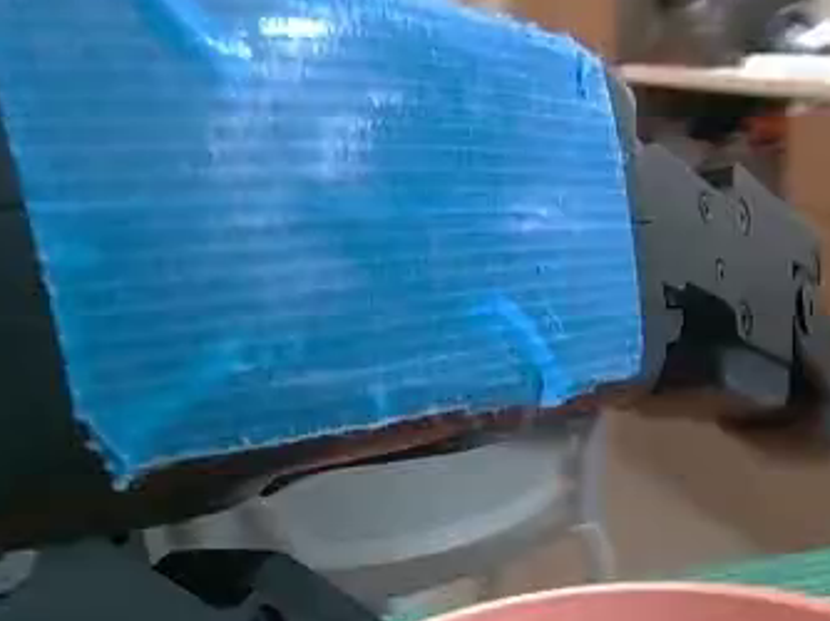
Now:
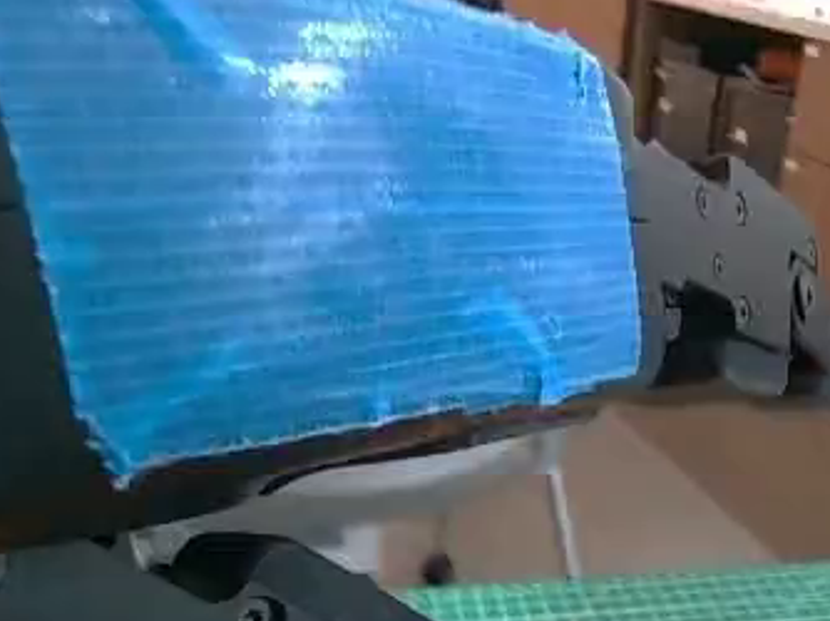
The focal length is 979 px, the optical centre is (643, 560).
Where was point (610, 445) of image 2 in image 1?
[644, 506]
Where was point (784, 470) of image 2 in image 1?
[819, 511]
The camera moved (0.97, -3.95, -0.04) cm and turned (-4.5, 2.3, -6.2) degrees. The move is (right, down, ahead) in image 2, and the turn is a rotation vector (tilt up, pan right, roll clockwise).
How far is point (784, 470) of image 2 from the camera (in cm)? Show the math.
In image 1: (819, 511)
Lens distortion: small
With the camera's turn undone = (819, 511) rotated by (4.5, -2.3, 6.2) degrees = (788, 451)
Shift in y = 451 − 470 = -19 px
Pixels from centre = 451 − 560 = -109 px
Depth = (focal length × move down − pixels from centre × move ahead) / shift = (979 × (-3.95) − (-109) × (-0.04)) / (-19) = (-3867.05 − 4.36) / (-19) = -3871.41 / (-19) = 203.8 cm
